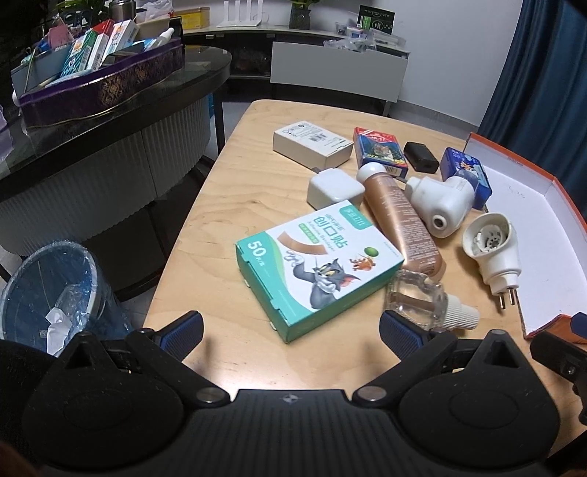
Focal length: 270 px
From where this photo was taken, how far away is the teal bandage box @ [316, 264] in metres?
Answer:
approximately 0.172 metres
As seen in the photo, which lies farther from the camera: the spot at pixel [252, 459] or the bronze tube @ [400, 220]?
Answer:
the bronze tube @ [400, 220]
The white box @ [312, 143]: less than 0.2 metres from camera?
Answer:
no
Can you estimate how far the white box @ [312, 143] is from the wooden table @ [235, 176] in metres?
Answer:
approximately 0.090 metres
Say which is nearer to the lens: the white charger cube @ [334, 189] or the dark oval counter @ [137, 111].
Answer:
the white charger cube
From this vantage point, how far off is the card pack @ [380, 150] in metres?
Answer:
approximately 0.305 metres
